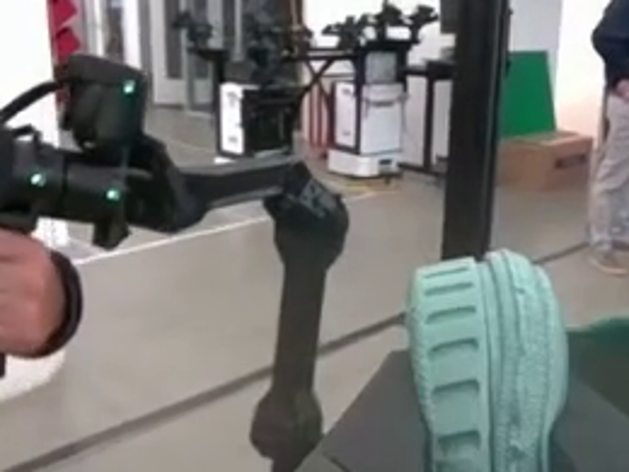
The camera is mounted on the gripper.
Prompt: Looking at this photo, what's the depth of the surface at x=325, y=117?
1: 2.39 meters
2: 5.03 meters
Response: 2

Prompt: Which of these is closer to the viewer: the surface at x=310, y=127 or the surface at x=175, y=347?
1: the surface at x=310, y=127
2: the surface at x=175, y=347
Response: 2

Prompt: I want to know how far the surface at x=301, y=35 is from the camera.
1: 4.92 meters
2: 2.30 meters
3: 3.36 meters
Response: 1

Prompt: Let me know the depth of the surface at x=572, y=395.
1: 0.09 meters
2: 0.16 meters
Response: 1

